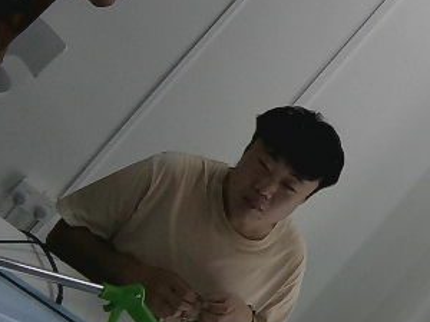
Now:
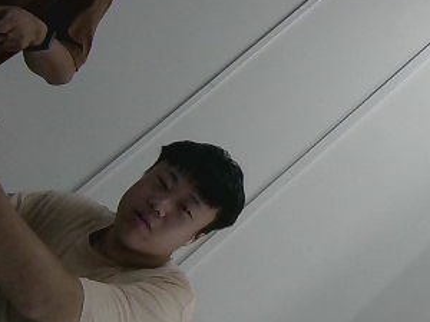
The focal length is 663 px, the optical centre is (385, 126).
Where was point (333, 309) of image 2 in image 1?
[388, 183]
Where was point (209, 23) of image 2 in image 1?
out of view
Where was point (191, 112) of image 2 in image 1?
[235, 15]
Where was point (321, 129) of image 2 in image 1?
[358, 18]
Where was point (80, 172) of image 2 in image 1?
[145, 82]
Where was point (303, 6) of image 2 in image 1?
out of view
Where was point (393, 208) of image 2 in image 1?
out of view
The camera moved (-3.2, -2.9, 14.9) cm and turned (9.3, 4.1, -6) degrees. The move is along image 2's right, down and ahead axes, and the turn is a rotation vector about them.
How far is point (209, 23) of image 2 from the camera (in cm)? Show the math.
Same point in image 1: out of view, so can't triangulate
Depth by eye ≈ 236.6 cm
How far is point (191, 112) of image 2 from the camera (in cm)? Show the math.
Same point in image 1: (235, 15)
Lens distortion: small
With the camera's turn undone = (235, 15) rotated by (-9.3, -4.1, 6) degrees = (194, 105)
Shift in y = 105 − 112 = -7 px, too small to triangulate
Depth by eye ≈ 235.4 cm
